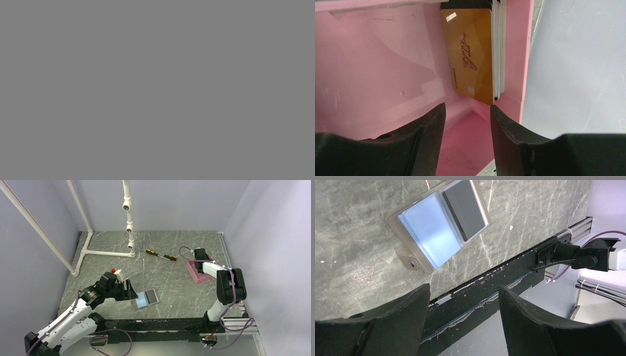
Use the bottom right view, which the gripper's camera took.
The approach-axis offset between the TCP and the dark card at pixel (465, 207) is 15.7 centimetres.
